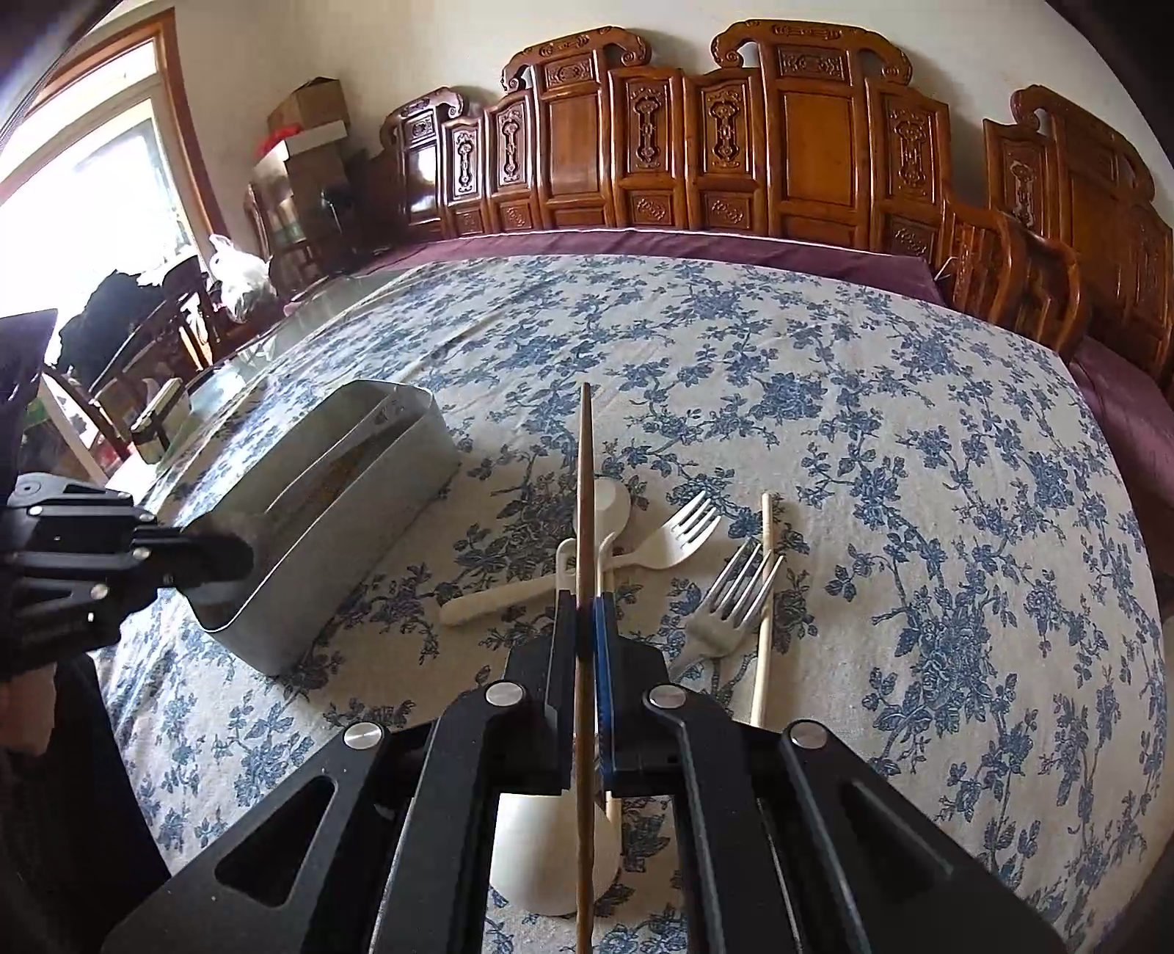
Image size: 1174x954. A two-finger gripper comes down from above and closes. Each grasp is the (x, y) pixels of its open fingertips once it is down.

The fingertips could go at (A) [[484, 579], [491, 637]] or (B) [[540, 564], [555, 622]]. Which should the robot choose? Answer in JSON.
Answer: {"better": "A", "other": "slips"}

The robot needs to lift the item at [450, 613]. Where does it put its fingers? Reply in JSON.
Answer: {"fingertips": [[493, 578], [508, 628]]}

